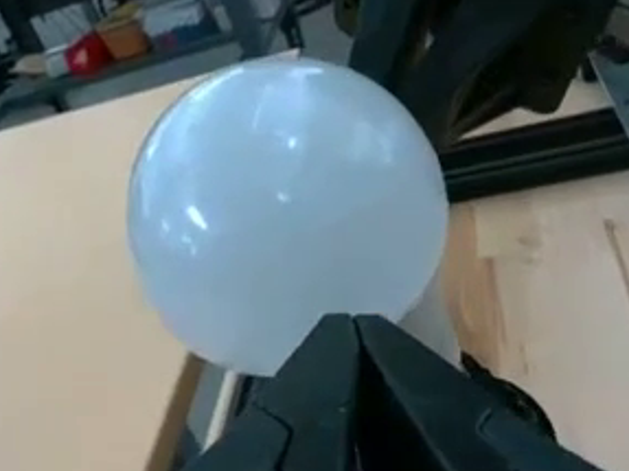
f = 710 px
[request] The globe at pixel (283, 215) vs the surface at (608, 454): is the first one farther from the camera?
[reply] no
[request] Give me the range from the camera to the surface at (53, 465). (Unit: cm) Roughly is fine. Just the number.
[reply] 49
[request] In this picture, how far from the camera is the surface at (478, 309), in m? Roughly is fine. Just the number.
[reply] 0.50
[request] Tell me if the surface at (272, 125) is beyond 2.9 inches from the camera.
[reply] yes
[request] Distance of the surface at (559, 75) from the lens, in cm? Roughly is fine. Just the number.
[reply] 19
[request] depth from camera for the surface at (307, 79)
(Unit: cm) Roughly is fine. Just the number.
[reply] 14
